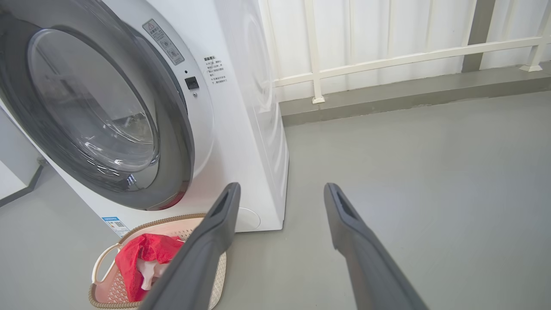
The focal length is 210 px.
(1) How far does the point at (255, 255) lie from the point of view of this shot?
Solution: 55 cm.
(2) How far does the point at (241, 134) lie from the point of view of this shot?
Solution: 42 cm.
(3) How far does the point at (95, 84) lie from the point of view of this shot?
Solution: 43 cm.
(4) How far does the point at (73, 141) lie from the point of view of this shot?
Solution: 48 cm.
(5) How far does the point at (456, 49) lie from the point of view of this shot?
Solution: 95 cm.
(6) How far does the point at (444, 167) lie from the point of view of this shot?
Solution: 65 cm.
